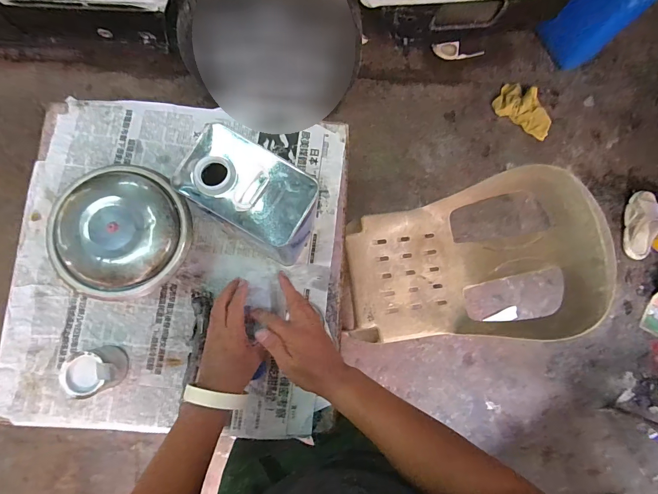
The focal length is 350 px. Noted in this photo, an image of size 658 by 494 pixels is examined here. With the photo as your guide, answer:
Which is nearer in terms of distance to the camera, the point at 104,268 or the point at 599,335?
the point at 104,268

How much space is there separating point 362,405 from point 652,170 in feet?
6.317

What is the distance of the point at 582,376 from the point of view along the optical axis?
147.5cm

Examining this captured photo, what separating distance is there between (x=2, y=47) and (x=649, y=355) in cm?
320.9

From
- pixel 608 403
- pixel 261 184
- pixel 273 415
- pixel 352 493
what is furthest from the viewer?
pixel 608 403

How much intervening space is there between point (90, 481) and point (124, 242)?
1.371 m

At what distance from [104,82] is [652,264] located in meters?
2.479

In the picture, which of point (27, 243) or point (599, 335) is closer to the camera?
point (27, 243)

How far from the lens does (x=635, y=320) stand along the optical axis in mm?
1490

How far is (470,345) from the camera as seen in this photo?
1.425 meters

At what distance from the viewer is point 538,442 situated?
152.0cm

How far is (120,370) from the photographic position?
623 millimetres

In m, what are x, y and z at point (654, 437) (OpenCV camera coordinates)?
(1.232, 0.722, 1.310)

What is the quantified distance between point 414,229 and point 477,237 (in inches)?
25.73

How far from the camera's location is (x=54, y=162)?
2.214ft

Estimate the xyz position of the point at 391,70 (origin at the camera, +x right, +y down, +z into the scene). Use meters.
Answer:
(0.294, -0.836, 1.638)

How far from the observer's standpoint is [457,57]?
1.608m

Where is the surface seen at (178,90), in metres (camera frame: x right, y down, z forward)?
(-0.699, -0.723, 1.603)

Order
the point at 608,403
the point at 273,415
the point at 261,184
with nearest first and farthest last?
1. the point at 261,184
2. the point at 273,415
3. the point at 608,403

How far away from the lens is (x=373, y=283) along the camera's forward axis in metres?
1.016

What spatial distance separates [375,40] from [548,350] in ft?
5.197

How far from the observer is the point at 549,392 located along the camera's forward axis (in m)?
1.494

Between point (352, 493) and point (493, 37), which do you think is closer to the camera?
point (352, 493)
